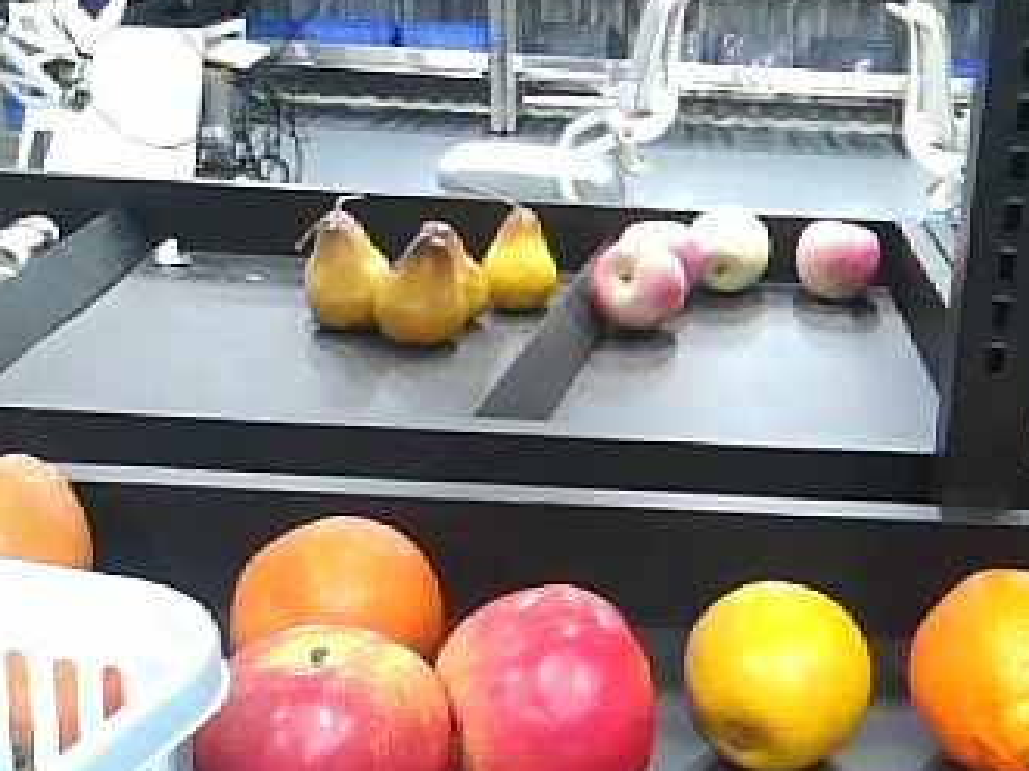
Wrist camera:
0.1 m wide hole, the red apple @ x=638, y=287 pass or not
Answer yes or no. Yes
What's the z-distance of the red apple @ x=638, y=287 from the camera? 1.26 m
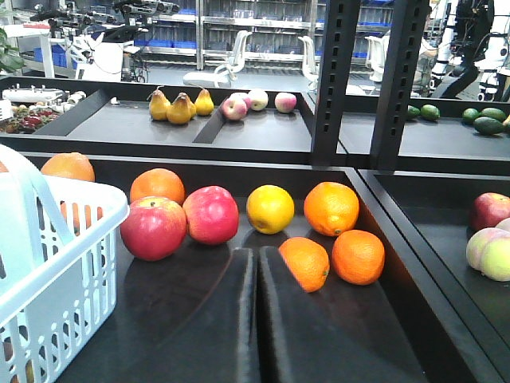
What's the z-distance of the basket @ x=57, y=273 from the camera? 0.33 m
